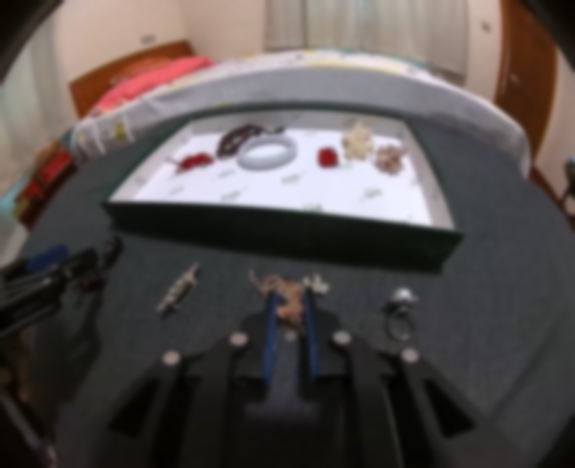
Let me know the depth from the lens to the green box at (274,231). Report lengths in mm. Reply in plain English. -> The camera is 143 millimeters from the green box at (274,231).
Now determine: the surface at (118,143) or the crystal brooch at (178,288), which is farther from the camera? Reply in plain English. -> My answer is the surface at (118,143).
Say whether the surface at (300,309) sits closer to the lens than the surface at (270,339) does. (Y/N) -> N
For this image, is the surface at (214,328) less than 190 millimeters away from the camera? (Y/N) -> Y
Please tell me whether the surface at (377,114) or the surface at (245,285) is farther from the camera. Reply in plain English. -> That's the surface at (377,114).
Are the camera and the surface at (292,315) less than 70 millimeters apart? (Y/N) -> N
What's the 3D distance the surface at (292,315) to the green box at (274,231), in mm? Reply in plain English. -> About 55 millimeters.
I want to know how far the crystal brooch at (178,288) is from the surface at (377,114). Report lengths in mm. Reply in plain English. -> It comes to 297 millimeters.
